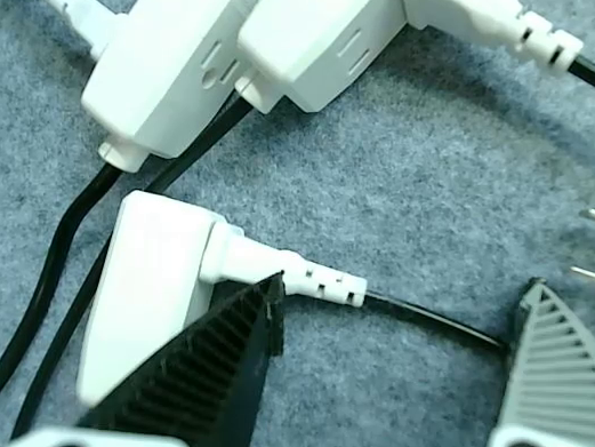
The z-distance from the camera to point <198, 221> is 13.5 cm.
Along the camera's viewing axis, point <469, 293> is 14.6 cm out.
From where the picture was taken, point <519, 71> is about 14.3 cm away.
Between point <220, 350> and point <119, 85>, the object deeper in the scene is point <119, 85>.
